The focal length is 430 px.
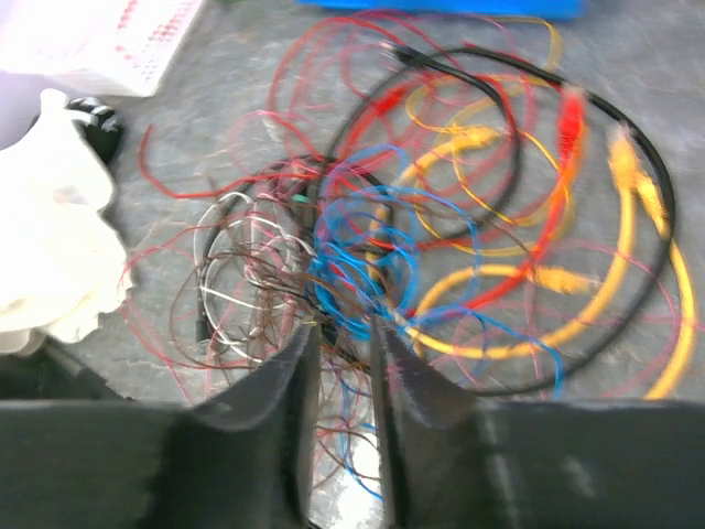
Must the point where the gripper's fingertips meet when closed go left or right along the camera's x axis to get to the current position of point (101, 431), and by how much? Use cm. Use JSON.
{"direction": "left", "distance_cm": 1.8}

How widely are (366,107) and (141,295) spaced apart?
1.011 feet

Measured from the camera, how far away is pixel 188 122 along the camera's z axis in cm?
53.5

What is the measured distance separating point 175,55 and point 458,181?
0.470 metres

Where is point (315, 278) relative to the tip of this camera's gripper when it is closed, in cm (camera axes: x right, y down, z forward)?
(-2.6, -1.0, 20.2)

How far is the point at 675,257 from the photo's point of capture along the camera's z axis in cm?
26.9

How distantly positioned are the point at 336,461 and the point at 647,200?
28.0 centimetres

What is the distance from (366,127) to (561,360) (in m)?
0.264

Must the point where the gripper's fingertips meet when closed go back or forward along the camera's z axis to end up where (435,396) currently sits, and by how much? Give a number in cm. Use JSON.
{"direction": "back", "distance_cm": 6.8}

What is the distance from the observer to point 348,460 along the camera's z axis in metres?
0.313

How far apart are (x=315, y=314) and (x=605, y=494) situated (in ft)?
1.069

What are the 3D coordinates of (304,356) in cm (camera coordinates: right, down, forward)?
(-1.2, 2.4, 11.2)

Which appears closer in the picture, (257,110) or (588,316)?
(588,316)

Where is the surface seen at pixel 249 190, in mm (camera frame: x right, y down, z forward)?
(-105, -78, 447)

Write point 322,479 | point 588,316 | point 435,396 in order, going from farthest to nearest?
point 322,479 > point 588,316 > point 435,396

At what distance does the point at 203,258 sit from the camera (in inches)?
17.27

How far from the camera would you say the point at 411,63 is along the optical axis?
38.8 centimetres

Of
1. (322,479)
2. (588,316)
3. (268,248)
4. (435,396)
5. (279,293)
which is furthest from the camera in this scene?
(268,248)

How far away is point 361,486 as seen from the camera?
303 mm

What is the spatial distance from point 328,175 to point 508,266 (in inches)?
6.92

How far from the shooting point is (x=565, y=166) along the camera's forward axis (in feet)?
0.924

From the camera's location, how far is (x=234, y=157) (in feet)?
1.564

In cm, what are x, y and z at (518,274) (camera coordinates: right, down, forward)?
(11.6, 0.7, 29.7)

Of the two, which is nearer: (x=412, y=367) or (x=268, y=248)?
(x=412, y=367)

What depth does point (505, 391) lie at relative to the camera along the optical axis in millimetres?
283

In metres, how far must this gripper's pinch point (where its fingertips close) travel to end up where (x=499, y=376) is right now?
0.182

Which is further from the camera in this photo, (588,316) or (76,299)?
(76,299)
